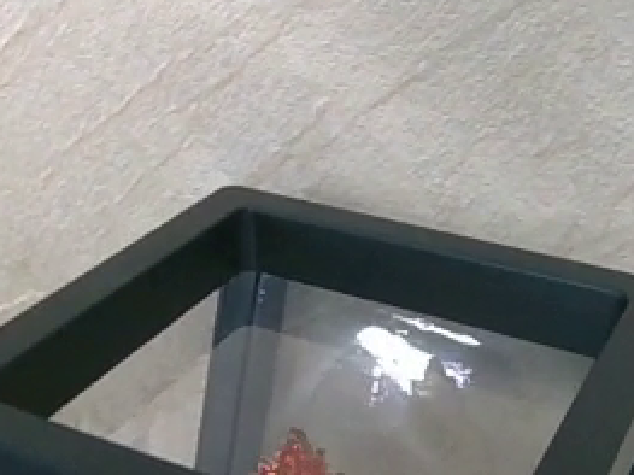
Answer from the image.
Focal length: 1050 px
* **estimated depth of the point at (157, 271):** 14.0 centimetres.
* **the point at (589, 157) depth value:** 15.1 centimetres.
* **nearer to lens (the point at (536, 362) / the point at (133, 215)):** The point at (536, 362).
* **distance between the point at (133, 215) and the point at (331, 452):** 5.5 centimetres.
